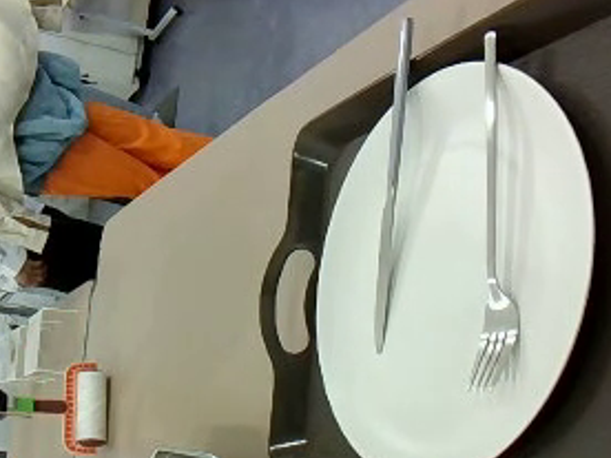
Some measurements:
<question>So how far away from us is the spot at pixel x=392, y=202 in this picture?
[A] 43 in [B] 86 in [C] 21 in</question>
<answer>[C] 21 in</answer>
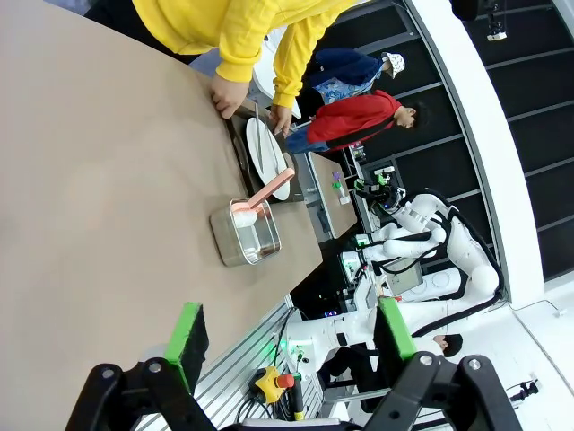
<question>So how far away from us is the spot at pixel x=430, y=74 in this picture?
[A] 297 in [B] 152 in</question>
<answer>[B] 152 in</answer>
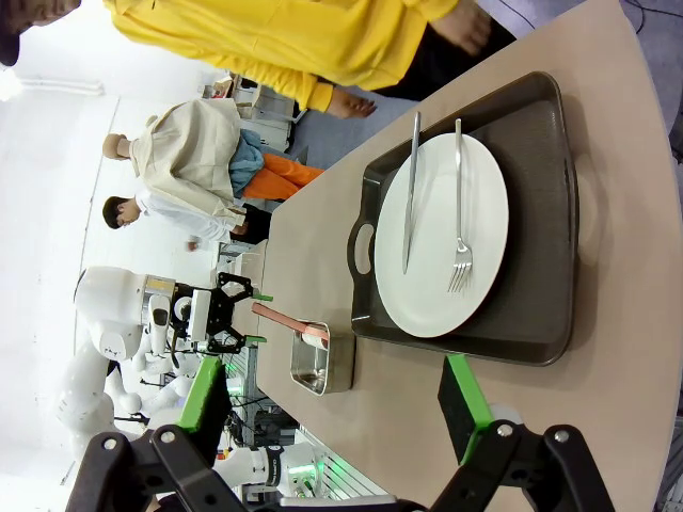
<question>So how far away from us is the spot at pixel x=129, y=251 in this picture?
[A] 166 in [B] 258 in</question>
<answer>[A] 166 in</answer>
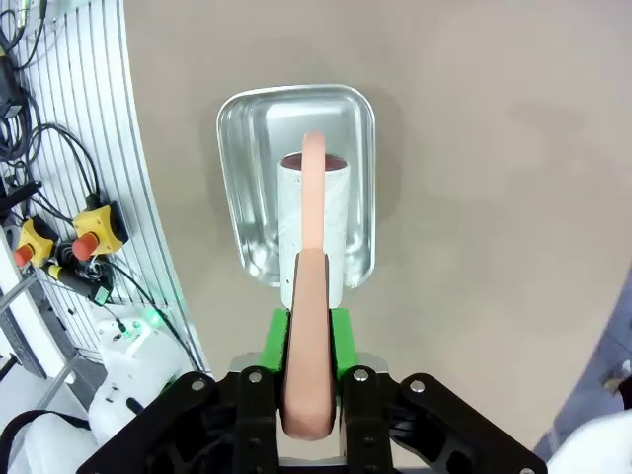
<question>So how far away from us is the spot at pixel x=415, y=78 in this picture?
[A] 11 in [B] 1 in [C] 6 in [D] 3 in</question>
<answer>[A] 11 in</answer>
